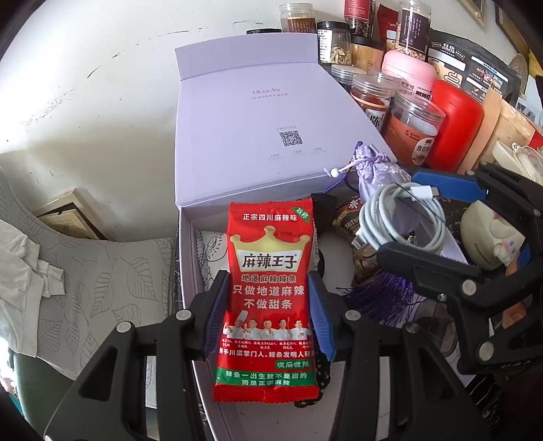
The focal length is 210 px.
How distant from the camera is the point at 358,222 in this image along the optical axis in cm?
16.4

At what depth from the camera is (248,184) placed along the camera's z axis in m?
0.169

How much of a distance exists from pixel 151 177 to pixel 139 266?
249 mm

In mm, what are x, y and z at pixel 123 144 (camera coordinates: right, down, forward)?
(-342, -175, 383)

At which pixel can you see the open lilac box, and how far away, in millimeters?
(190, 244), 161 millimeters

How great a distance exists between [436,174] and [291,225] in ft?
0.367

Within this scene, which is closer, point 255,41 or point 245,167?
point 245,167

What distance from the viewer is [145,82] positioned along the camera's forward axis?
0.293 metres

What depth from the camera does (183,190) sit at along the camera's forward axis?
166 millimetres

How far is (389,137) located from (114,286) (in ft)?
2.352

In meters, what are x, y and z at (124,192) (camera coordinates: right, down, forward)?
(-0.414, -0.073, 0.491)

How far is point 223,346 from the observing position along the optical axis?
0.096 metres

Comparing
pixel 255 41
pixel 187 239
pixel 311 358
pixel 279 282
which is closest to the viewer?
pixel 311 358

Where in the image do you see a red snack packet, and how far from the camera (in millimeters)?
[270, 299], 111 millimeters

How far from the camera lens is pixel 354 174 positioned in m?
0.180

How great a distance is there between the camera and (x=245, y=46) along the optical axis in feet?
0.765

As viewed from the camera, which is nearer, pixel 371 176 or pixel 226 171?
pixel 371 176

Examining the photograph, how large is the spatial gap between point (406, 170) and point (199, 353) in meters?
0.341

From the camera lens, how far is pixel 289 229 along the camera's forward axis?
0.451 ft
